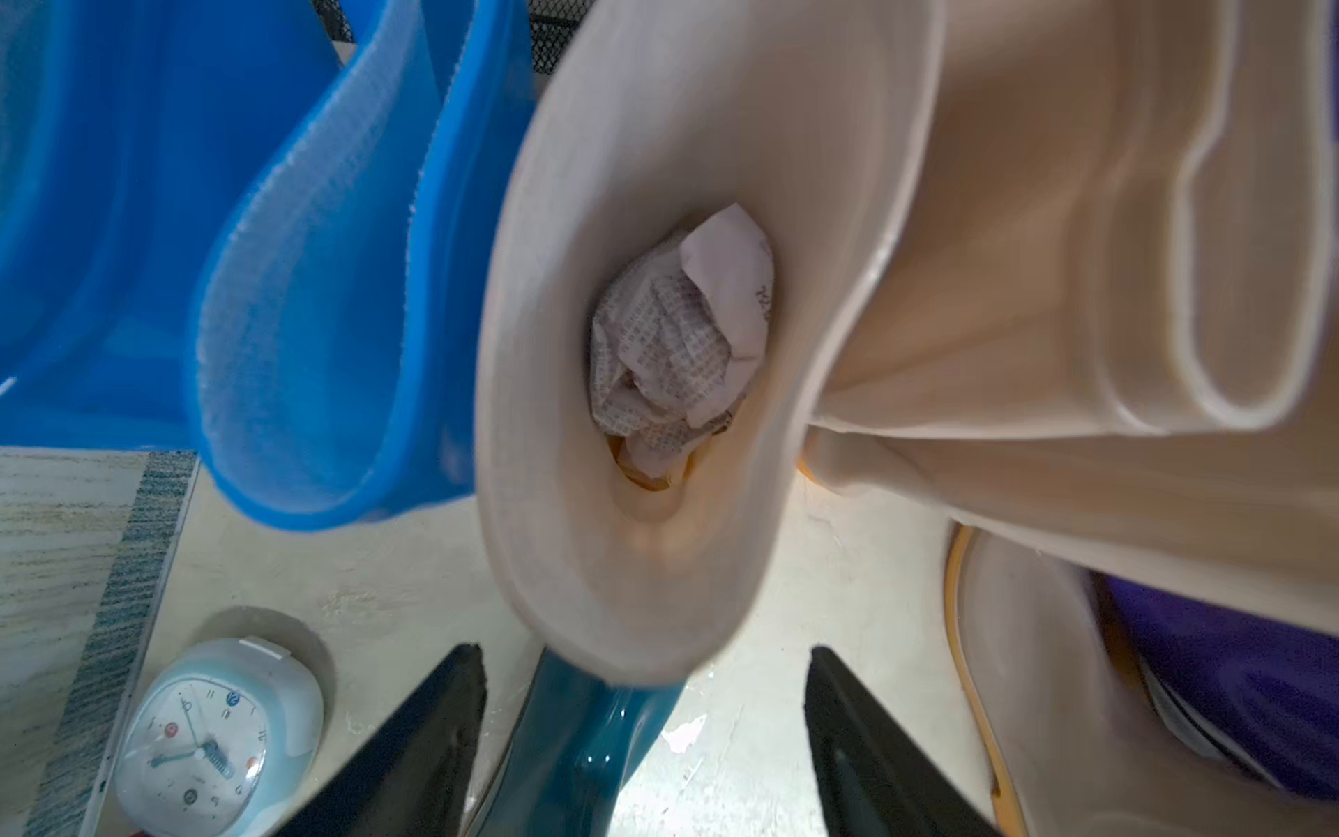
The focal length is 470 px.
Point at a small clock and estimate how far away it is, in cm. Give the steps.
Location: (220, 742)
Edge pixels: (141, 701), (298, 785)
Size in pixels = sqrt((298 - 141)^2 + (785 - 701)^2) = 178 px
Physical size ≈ 10.2 cm
Depth = focal length * physical size / size in pixels = 470 * 10.2 / 178 = 26.9 cm
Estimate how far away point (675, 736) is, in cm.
30.8
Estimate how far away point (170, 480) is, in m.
0.33
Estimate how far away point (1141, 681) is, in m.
0.27
